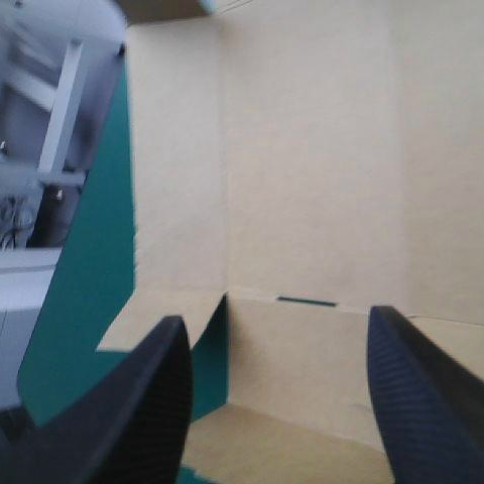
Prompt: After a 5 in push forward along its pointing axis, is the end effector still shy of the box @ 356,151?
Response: yes

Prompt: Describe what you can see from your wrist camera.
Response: Plain brown cardboard with folds and flaps fills most of the view, with a green surface showing beside and beneath it. Two dark, blurry gripper fingers reach in from the bottom edge. At the upper left, beyond the green surface, there is a blurred grey background with pale bars and what look like cables.

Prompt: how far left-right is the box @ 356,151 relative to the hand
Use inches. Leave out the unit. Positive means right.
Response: 2.6

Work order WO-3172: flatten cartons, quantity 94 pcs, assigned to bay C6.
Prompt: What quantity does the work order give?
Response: The work order gives a quantity of 94 pcs.

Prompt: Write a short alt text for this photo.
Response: Two dark gripper fingers hang over brown cardboard with folded flaps on a green surface.

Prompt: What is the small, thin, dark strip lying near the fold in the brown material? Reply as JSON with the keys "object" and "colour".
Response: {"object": "narrow slot or strip, exact identity unclear", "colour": "dark green"}

